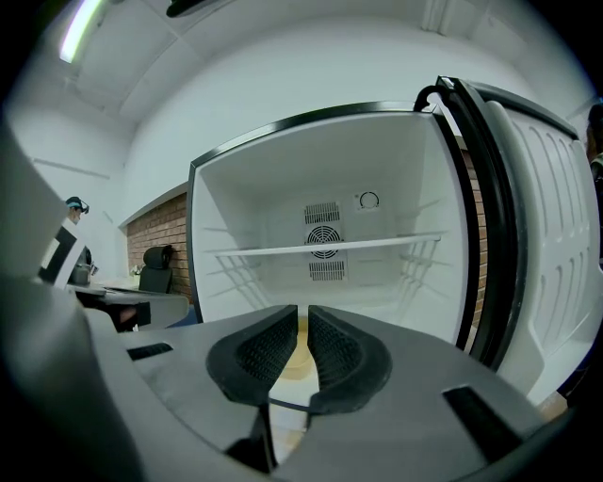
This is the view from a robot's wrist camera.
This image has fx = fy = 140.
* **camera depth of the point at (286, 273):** 39.1 centimeters
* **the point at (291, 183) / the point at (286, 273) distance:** 24.0 centimeters
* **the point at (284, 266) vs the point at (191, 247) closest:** The point at (191, 247)
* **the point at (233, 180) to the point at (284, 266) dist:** 25.5 centimeters
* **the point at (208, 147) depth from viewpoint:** 53.3 centimeters
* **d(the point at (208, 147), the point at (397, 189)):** 76.9 centimeters
